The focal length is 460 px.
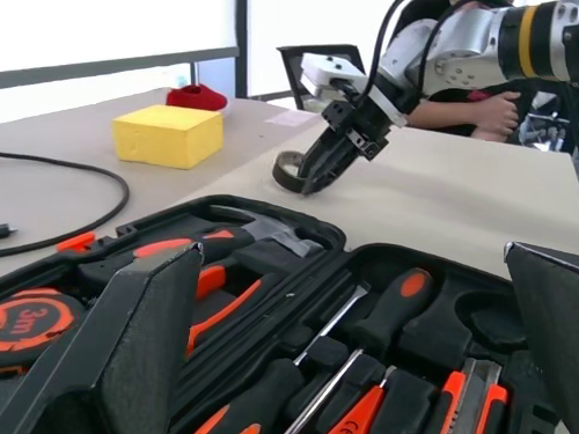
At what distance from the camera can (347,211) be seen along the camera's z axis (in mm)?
451

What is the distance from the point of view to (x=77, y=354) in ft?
0.208

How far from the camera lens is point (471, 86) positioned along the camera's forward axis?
39.7 centimetres

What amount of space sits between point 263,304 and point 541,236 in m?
0.301

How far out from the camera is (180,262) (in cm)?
9.3

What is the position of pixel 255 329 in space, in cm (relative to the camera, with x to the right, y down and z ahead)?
(-1.8, 6.0, 24.2)

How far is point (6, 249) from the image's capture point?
0.358m

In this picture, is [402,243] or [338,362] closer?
[338,362]

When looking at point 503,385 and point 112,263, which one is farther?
point 112,263

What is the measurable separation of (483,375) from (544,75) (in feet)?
0.845

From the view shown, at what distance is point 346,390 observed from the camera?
0.704ft

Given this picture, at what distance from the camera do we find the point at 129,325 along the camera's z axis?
68 mm

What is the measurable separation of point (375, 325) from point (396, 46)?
289 millimetres

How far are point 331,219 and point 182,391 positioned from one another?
0.259 metres

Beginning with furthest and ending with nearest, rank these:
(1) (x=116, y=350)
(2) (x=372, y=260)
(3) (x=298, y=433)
1. (2) (x=372, y=260)
2. (3) (x=298, y=433)
3. (1) (x=116, y=350)

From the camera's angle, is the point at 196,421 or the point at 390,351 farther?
the point at 390,351

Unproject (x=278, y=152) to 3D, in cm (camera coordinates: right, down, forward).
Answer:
(-1.4, -8.7, 62.3)

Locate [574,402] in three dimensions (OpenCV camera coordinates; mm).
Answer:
(48, 31, 72)

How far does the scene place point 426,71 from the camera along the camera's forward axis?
40.7cm

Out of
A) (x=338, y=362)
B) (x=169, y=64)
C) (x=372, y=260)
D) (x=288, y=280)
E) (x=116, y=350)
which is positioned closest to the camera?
(x=116, y=350)

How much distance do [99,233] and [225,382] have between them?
0.235 meters

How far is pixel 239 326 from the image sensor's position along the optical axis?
240 millimetres

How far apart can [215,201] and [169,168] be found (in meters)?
0.172
